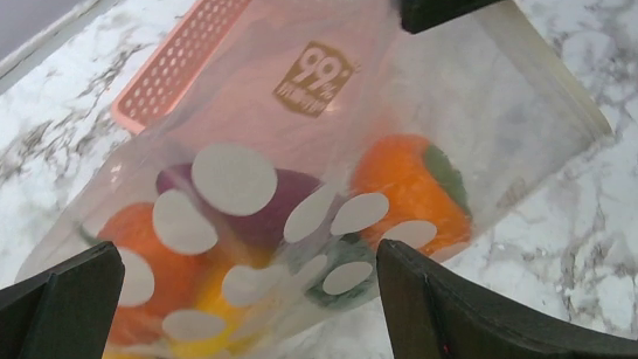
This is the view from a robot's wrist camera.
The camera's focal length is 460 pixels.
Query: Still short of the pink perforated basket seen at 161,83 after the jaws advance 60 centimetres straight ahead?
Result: no
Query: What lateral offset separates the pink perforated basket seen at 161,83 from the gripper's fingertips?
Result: 10.6 centimetres to the left
